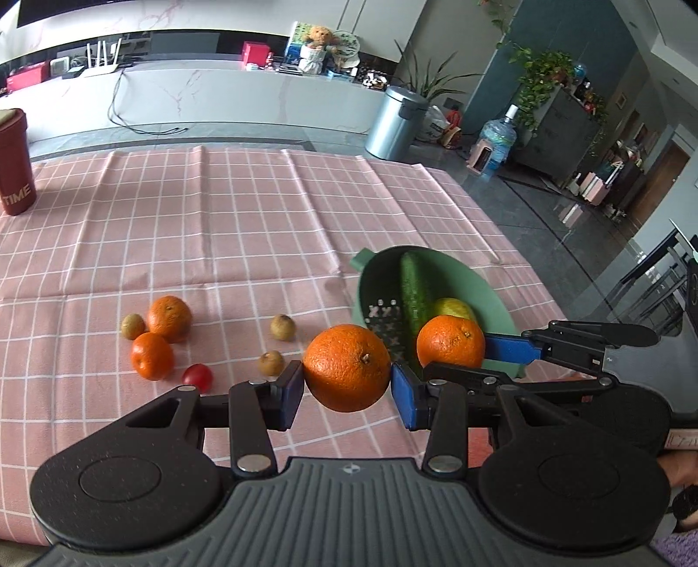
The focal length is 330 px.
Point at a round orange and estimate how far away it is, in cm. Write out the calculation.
Pixel: (345, 361)
Edge pixels: (341, 324), (353, 411)
Size in pixels = √((353 − 341)² + (411 − 324)²) = 88 px
True size ≈ 4.0 cm
Depth = focal length × true size / size in pixels = 330 × 4.0 / 88 = 15.0 cm
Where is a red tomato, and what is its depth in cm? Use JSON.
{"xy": [200, 377], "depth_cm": 25.6}
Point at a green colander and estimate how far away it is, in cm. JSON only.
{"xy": [449, 278], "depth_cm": 39.5}
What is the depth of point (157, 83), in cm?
112.7
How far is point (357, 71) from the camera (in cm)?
164.3
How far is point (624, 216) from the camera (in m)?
3.681
